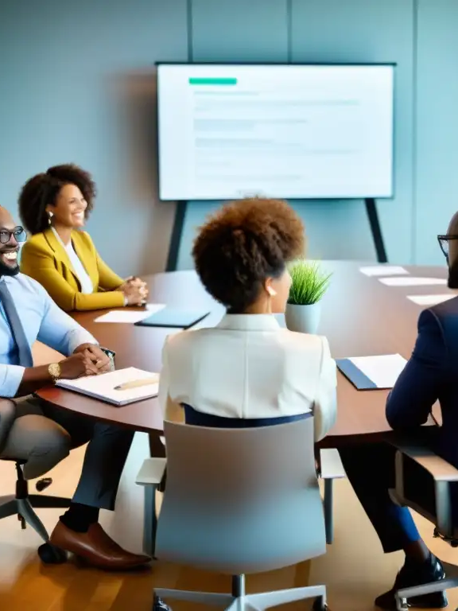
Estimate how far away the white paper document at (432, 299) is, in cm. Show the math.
Edges: (406, 297), (456, 295)
Physical span ≈ 21.8 cm
Span in the image = √((456 − 406)² + (297 − 295)²) = 50 px
Focal length ≈ 930 px
Distance = focal length × physical span / span in the image = 930 × 21.8 / 50 = 405.5 cm
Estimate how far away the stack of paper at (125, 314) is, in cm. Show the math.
Edges: (94, 321), (165, 307)
Physical span ≈ 28.6 cm
Span in the image = √((165 − 94)² + (321 − 307)²) = 72 px
Distance = focal length × physical span / span in the image = 930 × 28.6 / 72 = 369.4 cm
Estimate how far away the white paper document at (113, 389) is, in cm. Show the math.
Edges: (67, 389), (158, 374)
Physical span ≈ 25.7 cm
Span in the image = √((158 − 67)² + (389 − 374)²) = 92 px
Distance = focal length × physical span / span in the image = 930 × 25.7 / 92 = 259.8 cm
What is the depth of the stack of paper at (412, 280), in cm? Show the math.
Edges: (378, 280), (446, 280)
Physical span ≈ 33.2 cm
Span in the image = 446 − 378 = 68 px
Distance = focal length × physical span / span in the image = 930 × 33.2 / 68 = 454.1 cm
